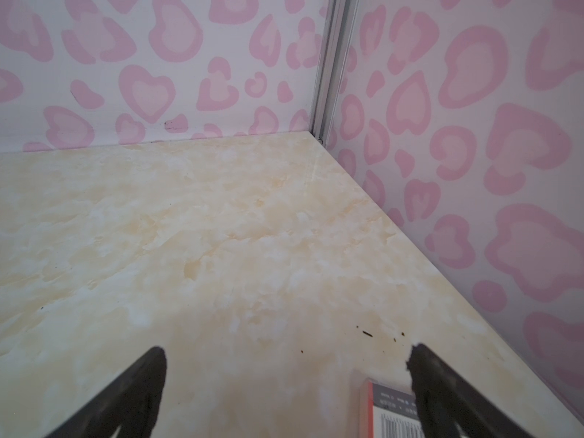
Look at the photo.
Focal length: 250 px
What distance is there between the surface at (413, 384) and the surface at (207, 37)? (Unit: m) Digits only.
0.431

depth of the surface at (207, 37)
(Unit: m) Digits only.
0.349

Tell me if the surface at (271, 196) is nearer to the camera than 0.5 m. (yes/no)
Yes

